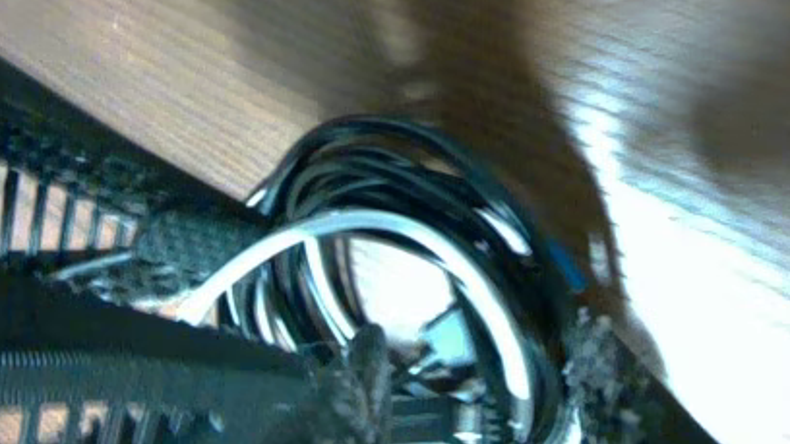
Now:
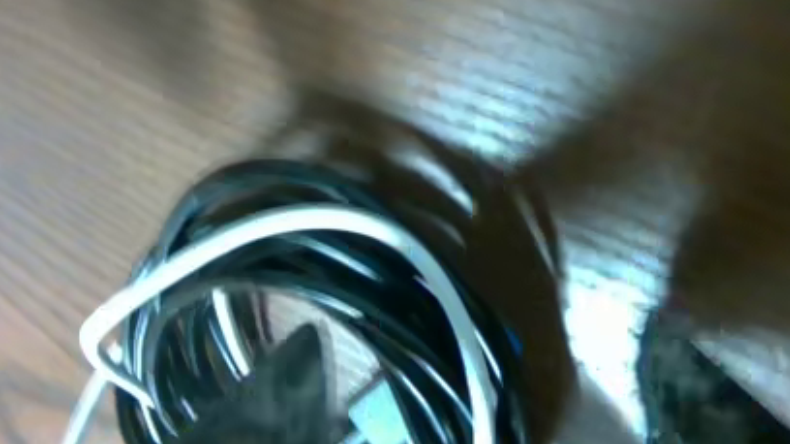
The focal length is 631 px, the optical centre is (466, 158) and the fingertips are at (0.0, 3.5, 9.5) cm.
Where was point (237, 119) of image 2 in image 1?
[359, 70]
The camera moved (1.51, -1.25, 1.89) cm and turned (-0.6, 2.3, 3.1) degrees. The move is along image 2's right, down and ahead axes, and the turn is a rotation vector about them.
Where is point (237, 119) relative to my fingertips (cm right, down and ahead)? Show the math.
In image 1: (359, 70)
Lens distortion: small
Without the rotation = (359, 70) rotated by (0.6, -2.3, -3.1) degrees = (328, 69)
Disparity in x = 328 − 237 = 91 px
Pixels from centre = 328 − 466 = -138 px
Depth = (focal length × move right − pixels from centre × move ahead) ÷ disparity = (631 × 1.51 − (-138) × 1.89) ÷ 91 = (952.81 − (-260.82)) ÷ 91 = 1213.63 ÷ 91 = 13.3 cm
Right of the camera = (x − centre x) × depth ÷ focal length = (237 − 466) × 13.3 ÷ 631 = -4.8 cm
Down from the camera = (y − centre y) × depth ÷ focal length = (119 − 158) × 13.3 ÷ 631 = -0.8 cm
From the fingertips = (right, down, depth) − fingertips = (-4.8, -0.8, 13.3) − (0.0, 3.5, 9.5) = (-4.8, -4.3, 3.8) cm
Would closing now pinch that exact spot? no
